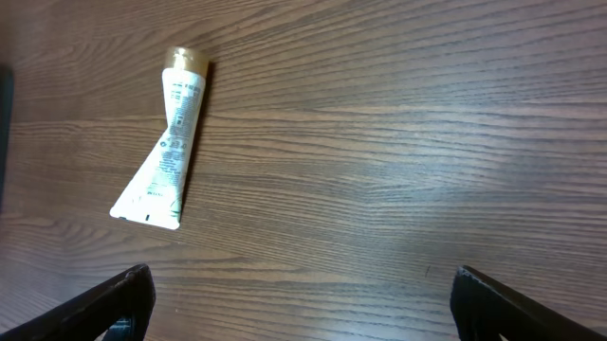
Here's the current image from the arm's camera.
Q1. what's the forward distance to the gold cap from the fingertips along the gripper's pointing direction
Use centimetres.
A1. 28.2 cm

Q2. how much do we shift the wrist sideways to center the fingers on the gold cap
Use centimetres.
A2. 12.7 cm to the left

